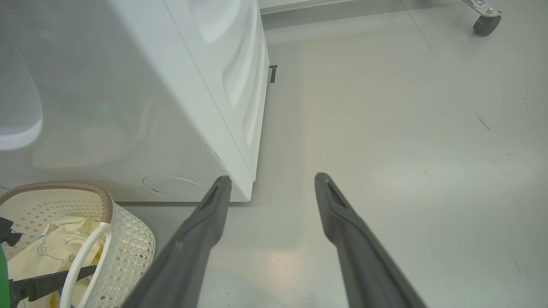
Question: Which of the spot at pixel column 104, row 139 and the small caster wheel at column 485, row 24 is the camera farther from? Use a full sentence.
Answer: Of the spot at pixel column 104, row 139 and the small caster wheel at column 485, row 24, the one with the larger depth is the small caster wheel at column 485, row 24.

Question: Find the depth of the white washing machine at column 141, row 85. I need it in cm. Use a full sentence.
Answer: The white washing machine at column 141, row 85 appears at a camera distance of 16.7 centimeters.

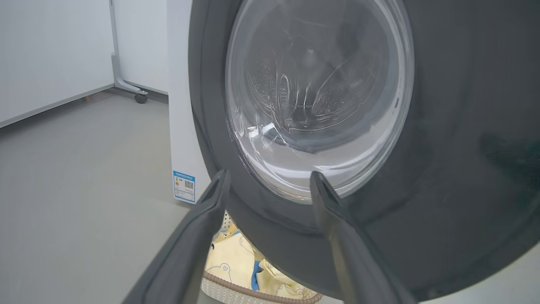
Question: Which of the wheeled stand leg at column 127, row 86 and the white wall at column 50, row 55 is the camera farther from? Use a full sentence.
Answer: Of the wheeled stand leg at column 127, row 86 and the white wall at column 50, row 55, the one with the larger depth is the wheeled stand leg.

Question: Find the depth of the basket at column 253, row 292. I need it in cm. Use a full sentence.
Answer: The basket at column 253, row 292 appears at a camera distance of 36.6 centimeters.

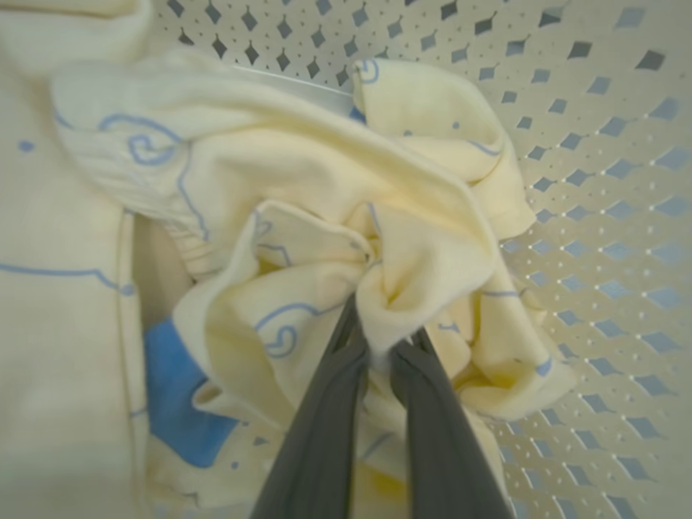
Question: Find the depth of the perforated basket wall at column 592, row 216. I need it in cm. Use a full sentence.
Answer: The perforated basket wall at column 592, row 216 appears at a camera distance of 10.8 centimeters.

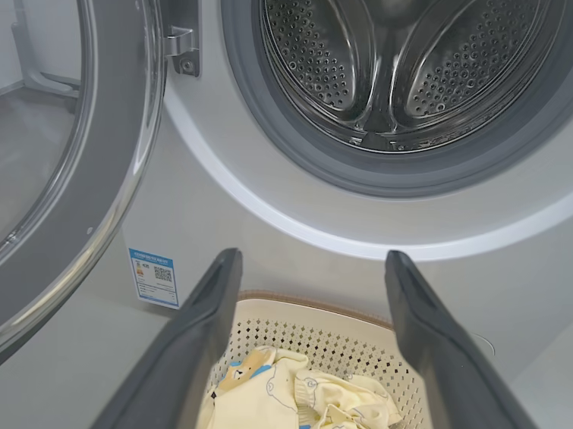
Question: Find the depth of the spot at pixel column 250, row 277. I need it in cm. Use a full sentence.
Answer: The spot at pixel column 250, row 277 appears at a camera distance of 51.1 centimeters.

